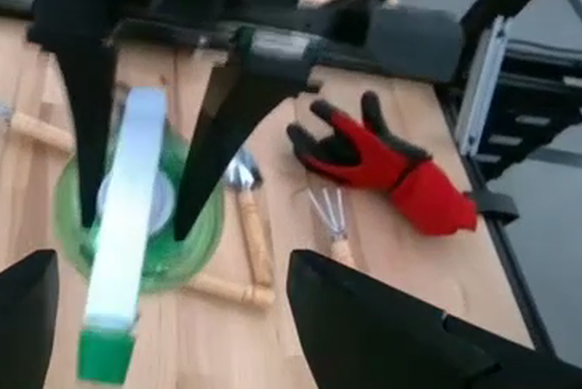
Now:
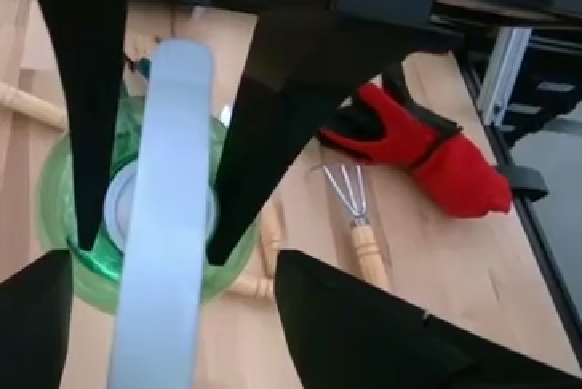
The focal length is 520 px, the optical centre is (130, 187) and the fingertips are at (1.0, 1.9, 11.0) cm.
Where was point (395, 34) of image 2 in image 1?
[282, 83]
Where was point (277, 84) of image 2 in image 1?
[213, 114]
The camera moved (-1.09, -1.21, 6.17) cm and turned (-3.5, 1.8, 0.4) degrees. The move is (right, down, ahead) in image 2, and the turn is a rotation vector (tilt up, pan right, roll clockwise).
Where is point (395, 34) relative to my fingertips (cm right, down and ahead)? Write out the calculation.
In image 1: (282, 83)
Lens distortion: small
Without the rotation = (282, 83) rotated by (3.5, -1.8, -0.4) degrees = (266, 50)
Disparity in x = 266 - 395 = -129 px
Pixels from centre = 266 - 130 = 136 px
Depth = (focal length * move right - pixels from centre * move ahead) / disparity = (520 * (-1.09) - 136 * 6.17) / (-129) = (-566.8 - 839.12) / (-129) = -1405.92 / (-129) = 10.9 cm
Right of the camera = (x - centre x) * depth / focal length = (395 - 130) * 10.9 / 520 = 5.6 cm
Down from the camera = (y - centre y) * depth / focal length = (34 - 187) * 10.9 / 520 = -3.2 cm
From the fingertips = (right, down, depth) - fingertips = (5.6, -3.2, 10.9) - (1.0, 1.9, 11.0) = (4.6, -5.1, -0.1) cm
Between the fingers? no
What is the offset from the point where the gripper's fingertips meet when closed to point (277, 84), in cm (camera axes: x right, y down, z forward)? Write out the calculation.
In image 1: (213, 114)
Lens distortion: small
Without the rotation = (213, 114) rotated by (3.5, -1.8, -0.4) degrees = (196, 81)
Disparity in x = 196 - 277 = -81 px
Pixels from centre = 196 - 130 = 66 px
Depth = (focal length * move right - pixels from centre * move ahead) / disparity = (520 * (-1.09) - 66 * 6.17) / (-81) = (-566.8 - 407.22) / (-81) = -974.02 / (-81) = 12.0 cm
Right of the camera = (x - centre x) * depth / focal length = (277 - 130) * 12.0 / 520 = 3.4 cm
Down from the camera = (y - centre y) * depth / focal length = (84 - 187) * 12.0 / 520 = -2.4 cm
From the fingertips = (right, down, depth) - fingertips = (3.4, -2.4, 12.0) - (1.0, 1.9, 11.0) = (2.4, -4.3, 1.0) cm
Between the fingers? no
